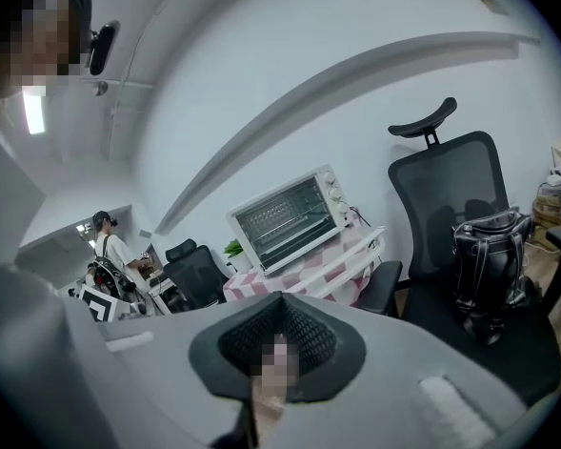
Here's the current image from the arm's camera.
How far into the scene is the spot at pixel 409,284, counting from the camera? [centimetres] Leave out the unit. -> 79.3
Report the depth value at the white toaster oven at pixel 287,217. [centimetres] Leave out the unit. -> 70.3
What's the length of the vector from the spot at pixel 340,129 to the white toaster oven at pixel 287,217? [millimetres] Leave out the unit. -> 587
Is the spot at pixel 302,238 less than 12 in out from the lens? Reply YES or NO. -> NO.
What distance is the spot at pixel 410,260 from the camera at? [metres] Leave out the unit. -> 0.730
